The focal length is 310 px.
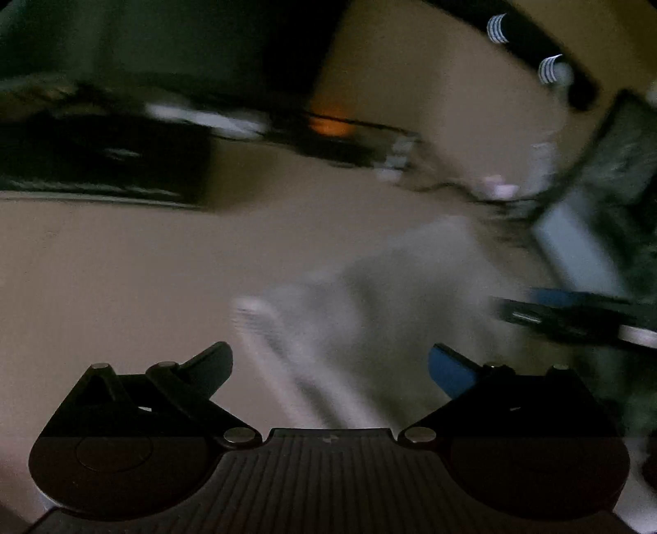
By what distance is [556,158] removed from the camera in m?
0.481

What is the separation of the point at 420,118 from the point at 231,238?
0.377 metres

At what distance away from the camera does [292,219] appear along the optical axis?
33.1cm

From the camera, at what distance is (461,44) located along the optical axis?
0.351 meters

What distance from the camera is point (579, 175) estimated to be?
0.421 m

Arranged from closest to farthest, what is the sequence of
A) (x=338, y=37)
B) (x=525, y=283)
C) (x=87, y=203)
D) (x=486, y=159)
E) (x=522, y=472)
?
(x=522, y=472) → (x=87, y=203) → (x=338, y=37) → (x=525, y=283) → (x=486, y=159)

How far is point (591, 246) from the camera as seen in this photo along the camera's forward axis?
39.3 centimetres

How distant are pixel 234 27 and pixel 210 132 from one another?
0.133m

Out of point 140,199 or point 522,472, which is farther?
point 140,199

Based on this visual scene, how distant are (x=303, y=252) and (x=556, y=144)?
0.565 metres

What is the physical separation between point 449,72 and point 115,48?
480mm

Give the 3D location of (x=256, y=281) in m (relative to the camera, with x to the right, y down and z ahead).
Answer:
(-0.062, 0.008, 0.262)

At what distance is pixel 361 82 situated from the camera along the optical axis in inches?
16.23

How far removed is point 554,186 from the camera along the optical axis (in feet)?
1.570

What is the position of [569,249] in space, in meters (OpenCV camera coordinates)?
(0.441, -0.042, 0.436)

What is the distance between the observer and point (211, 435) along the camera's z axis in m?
0.062

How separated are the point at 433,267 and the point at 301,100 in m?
0.237

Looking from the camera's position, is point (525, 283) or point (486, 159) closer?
point (525, 283)

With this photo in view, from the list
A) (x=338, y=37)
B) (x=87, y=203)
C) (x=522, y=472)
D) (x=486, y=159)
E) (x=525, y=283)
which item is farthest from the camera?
(x=486, y=159)

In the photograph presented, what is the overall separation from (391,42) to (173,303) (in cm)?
45.0

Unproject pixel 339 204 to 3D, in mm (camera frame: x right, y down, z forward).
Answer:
(13, -84, 381)

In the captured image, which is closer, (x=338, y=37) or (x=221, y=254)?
(x=221, y=254)

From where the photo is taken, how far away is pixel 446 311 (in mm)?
273
